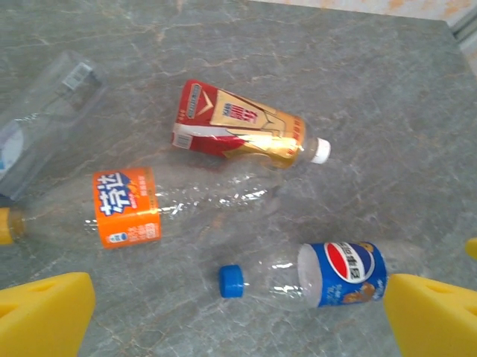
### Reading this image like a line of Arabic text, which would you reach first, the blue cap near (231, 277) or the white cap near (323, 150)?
the white cap

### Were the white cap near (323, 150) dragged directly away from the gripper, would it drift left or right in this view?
right

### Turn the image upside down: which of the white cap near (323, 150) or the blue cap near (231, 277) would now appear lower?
the white cap

